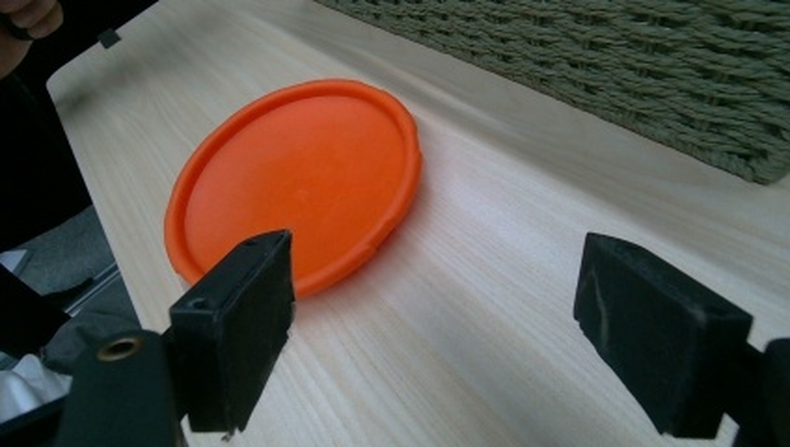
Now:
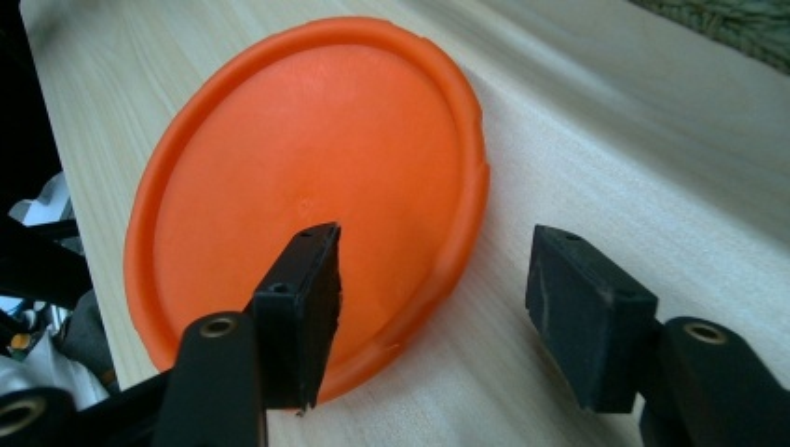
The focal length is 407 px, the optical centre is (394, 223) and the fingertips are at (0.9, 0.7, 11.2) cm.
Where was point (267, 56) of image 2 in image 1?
[269, 105]
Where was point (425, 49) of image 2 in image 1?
[382, 94]
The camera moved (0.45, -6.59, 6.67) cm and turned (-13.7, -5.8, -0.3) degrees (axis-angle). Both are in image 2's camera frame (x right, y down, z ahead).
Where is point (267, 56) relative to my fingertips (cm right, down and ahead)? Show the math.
Same point in image 1: (269, 105)
Lens distortion: small
With the camera's turn undone = (269, 105) rotated by (13.7, 5.8, 0.3) degrees = (303, -6)
Disparity in y = -6 - 56 = -62 px
Pixels from centre = -6 - 223 = -229 px
Depth = (focal length × move down - pixels from centre × move ahead) / disparity = (407 × (-6.59) - (-229) × 6.67) / (-62) = (-2682.13 - (-1527.43)) / (-62) = -1154.7 / (-62) = 18.6 cm
Right of the camera = (x - centre x) × depth / focal length = (267 - 394) × 18.6 / 407 = -5.8 cm
Down from the camera = (y - centre y) × depth / focal length = (56 - 223) × 18.6 / 407 = -7.6 cm
From the fingertips = (right, down, depth) - fingertips = (-5.8, -7.6, 18.6) - (0.9, 0.7, 11.2) = (-6.7, -8.3, 7.4) cm
Between the fingers? no
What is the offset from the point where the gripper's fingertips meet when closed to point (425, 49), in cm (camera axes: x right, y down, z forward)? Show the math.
Same point in image 1: (382, 94)
Lens distortion: small
With the camera's turn undone = (382, 94) rotated by (13.7, 5.8, 0.3) degrees = (425, -25)
Disparity in y = -25 - 49 = -74 px
Pixels from centre = -25 - 223 = -248 px
Depth = (focal length × move down - pixels from centre × move ahead) / disparity = (407 × (-6.59) - (-248) × 6.67) / (-74) = (-2682.13 - (-1654.16)) / (-74) = -1027.97 / (-74) = 13.9 cm
Right of the camera = (x - centre x) × depth / focal length = (425 - 394) × 13.9 / 407 = 1.1 cm
Down from the camera = (y - centre y) × depth / focal length = (49 - 223) × 13.9 / 407 = -5.9 cm
From the fingertips = (right, down, depth) - fingertips = (1.1, -5.9, 13.9) - (0.9, 0.7, 11.2) = (0.2, -6.6, 2.7) cm
Between the fingers? no
